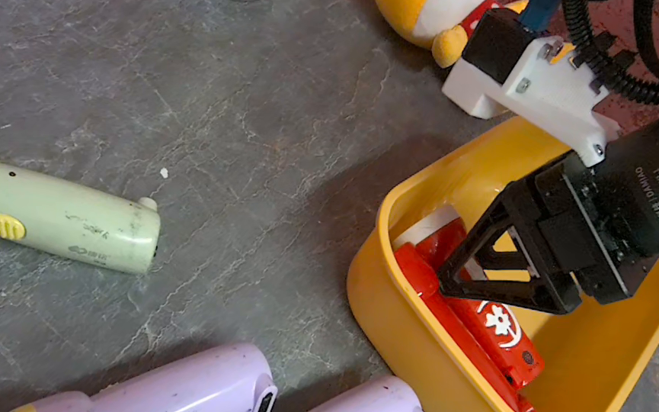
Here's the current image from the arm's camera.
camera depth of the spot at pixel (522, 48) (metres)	0.294
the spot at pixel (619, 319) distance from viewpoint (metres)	0.391
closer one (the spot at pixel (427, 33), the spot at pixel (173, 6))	spot at pixel (173, 6)
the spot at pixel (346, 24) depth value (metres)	0.525
